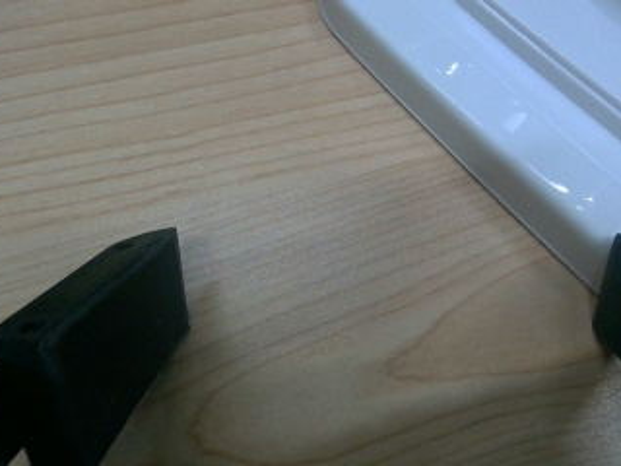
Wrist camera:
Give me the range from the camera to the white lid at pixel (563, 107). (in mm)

~112 millimeters

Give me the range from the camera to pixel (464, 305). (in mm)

~96 millimeters

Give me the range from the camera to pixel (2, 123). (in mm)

~128 millimeters

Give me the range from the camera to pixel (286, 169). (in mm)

~115 millimeters

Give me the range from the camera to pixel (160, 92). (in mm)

~129 millimeters

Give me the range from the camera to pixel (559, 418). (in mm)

~84 millimeters

